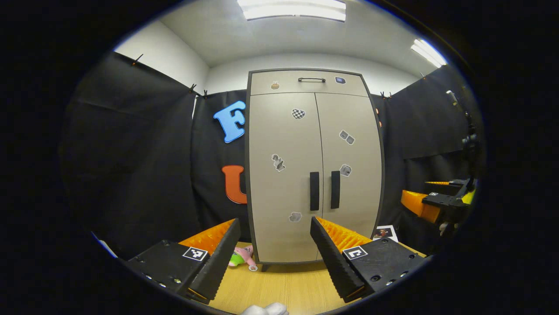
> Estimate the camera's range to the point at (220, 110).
~110.5 centimetres
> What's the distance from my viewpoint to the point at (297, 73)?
~55.5 centimetres
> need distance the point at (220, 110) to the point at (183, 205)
~97.1 centimetres
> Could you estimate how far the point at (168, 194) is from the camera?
~77.2 centimetres
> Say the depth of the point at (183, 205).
~87.9 centimetres
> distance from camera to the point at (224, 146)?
~108.2 centimetres
